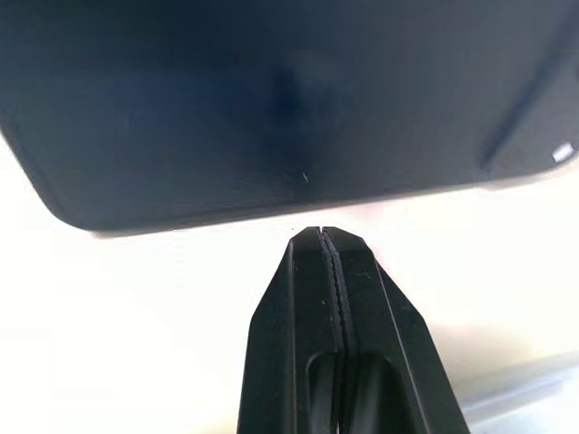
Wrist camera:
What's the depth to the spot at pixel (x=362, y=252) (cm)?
7.7 cm

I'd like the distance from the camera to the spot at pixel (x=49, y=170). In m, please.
0.124 m

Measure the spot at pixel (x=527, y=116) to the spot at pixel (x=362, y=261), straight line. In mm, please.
126 mm

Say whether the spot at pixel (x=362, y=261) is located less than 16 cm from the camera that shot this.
yep

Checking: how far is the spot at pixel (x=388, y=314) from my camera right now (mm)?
64 mm

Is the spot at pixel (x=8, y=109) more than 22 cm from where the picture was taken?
nope

